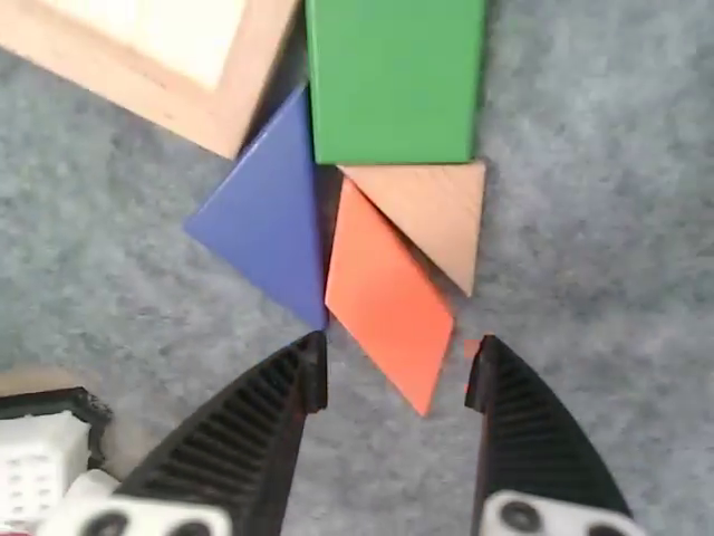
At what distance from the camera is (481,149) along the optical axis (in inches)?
4.66

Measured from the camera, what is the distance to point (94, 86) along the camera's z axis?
10.7 cm

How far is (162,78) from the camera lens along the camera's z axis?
0.351 ft

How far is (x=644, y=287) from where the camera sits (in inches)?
5.17

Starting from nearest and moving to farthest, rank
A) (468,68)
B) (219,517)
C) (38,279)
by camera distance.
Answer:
(219,517), (468,68), (38,279)

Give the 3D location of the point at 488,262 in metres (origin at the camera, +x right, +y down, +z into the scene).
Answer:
(0.036, 0.000, 0.132)

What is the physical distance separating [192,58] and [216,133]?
1.6 cm

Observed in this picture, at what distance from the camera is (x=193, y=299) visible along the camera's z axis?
0.473ft

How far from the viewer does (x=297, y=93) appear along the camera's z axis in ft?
0.355

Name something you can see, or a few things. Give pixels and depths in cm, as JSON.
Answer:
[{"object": "dark blue triangle", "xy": [269, 223], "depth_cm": 12.1}, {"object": "tan triangle", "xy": [428, 219], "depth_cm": 12.0}, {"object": "orange parallelogram", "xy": [387, 296], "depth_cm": 12.9}, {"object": "green square", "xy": [394, 79], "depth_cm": 10.4}]

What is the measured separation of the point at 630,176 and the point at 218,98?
0.313 feet

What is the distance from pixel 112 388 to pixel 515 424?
12.7 cm

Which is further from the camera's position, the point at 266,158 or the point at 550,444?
the point at 266,158

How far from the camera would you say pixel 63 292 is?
14.6cm

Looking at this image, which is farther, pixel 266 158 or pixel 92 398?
pixel 92 398

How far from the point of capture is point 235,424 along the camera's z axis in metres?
0.093

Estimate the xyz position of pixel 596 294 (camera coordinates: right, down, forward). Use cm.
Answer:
(6.4, 0.9, 13.3)

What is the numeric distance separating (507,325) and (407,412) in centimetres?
4.2
